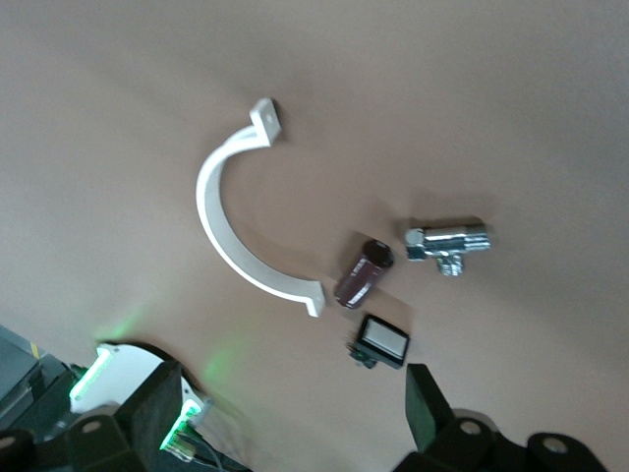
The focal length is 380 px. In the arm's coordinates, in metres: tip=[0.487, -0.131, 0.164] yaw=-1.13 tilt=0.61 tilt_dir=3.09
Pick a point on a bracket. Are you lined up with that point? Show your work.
Bracket: pixel (227, 231)
Going straight down, the gripper lands at: (371, 198)
Offset right in the picture ≈ -0.133 m
Offset up in the picture ≈ -0.054 m
Picture right, in the arm's axes = (cos(yaw), sin(yaw)) = (cos(-1.13), sin(-1.13)) = (0.427, -0.904)
Picture up, in the arm's axes = (-sin(yaw), cos(yaw)) = (0.904, 0.427)
Move = offset right * picture right + offset up * picture up = -0.133 * (0.427, -0.904) + (-0.054) * (0.904, 0.427) = (-0.106, 0.097) m
Target = tip + move = (0.487, -0.131) + (-0.106, 0.097) = (0.381, -0.034) m
Length of the move = sqrt((-0.106)^2 + 0.097^2) = 0.144 m
Lined up (within 0.02 m)? 0.144 >= 0.02, so no
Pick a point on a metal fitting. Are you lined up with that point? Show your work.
Metal fitting: pixel (446, 242)
Going straight down, the gripper lands at: (371, 198)
Offset right in the picture ≈ 0.060 m
Offset up in the picture ≈ -0.017 m
Picture right, in the arm's axes = (cos(yaw), sin(yaw)) = (cos(-1.13), sin(-1.13)) = (0.427, -0.904)
Picture up, in the arm's axes = (-sin(yaw), cos(yaw)) = (0.904, 0.427)
Move = offset right * picture right + offset up * picture up = 0.060 * (0.427, -0.904) + (-0.017) * (0.904, 0.427) = (0.010, -0.061) m
Target = tip + move = (0.487, -0.131) + (0.010, -0.061) = (0.497, -0.192) m
Length of the move = sqrt(0.010^2 + (-0.061)^2) = 0.062 m
Lined up (within 0.02 m)? 0.062 >= 0.02, so no
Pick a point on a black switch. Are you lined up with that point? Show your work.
Black switch: pixel (380, 343)
Going straight down, the gripper lands at: (371, 198)
Offset right in the picture ≈ 0.023 m
Offset up in the picture ≈ -0.141 m
Picture right, in the arm's axes = (cos(yaw), sin(yaw)) = (cos(-1.13), sin(-1.13)) = (0.427, -0.904)
Picture up, in the arm's axes = (-sin(yaw), cos(yaw)) = (0.904, 0.427)
Move = offset right * picture right + offset up * picture up = 0.023 * (0.427, -0.904) + (-0.141) * (0.904, 0.427) = (-0.118, -0.081) m
Target = tip + move = (0.487, -0.131) + (-0.118, -0.081) = (0.369, -0.212) m
Length of the move = sqrt((-0.118)^2 + (-0.081)^2) = 0.143 m
Lined up (within 0.02 m)? 0.143 >= 0.02, so no
